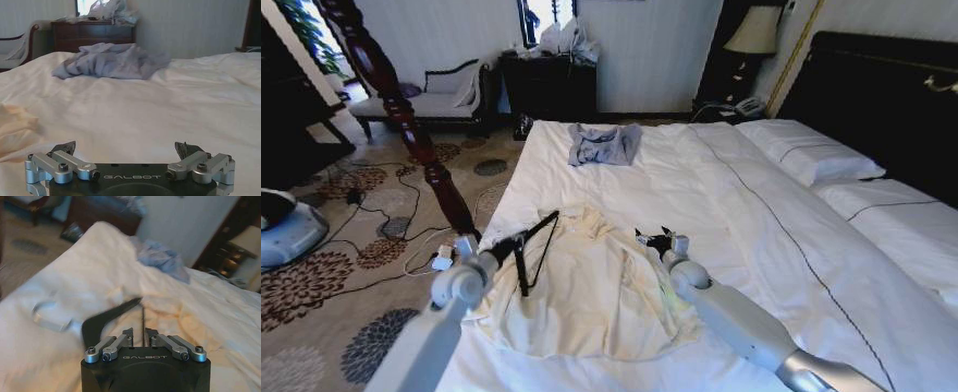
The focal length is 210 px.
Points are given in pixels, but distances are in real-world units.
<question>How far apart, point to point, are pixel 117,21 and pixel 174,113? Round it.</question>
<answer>My estimate is 242cm.</answer>
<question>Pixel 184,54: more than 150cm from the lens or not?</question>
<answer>yep</answer>
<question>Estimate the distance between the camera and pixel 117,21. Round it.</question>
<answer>267cm, roughly.</answer>
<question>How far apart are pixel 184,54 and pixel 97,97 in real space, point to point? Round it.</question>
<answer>They're about 292cm apart.</answer>
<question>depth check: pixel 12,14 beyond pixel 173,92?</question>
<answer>yep</answer>
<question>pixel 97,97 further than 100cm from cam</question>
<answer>nope</answer>
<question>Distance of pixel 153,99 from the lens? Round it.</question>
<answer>Its depth is about 59cm.</answer>
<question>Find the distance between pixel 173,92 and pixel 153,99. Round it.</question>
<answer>Just about 12cm.</answer>
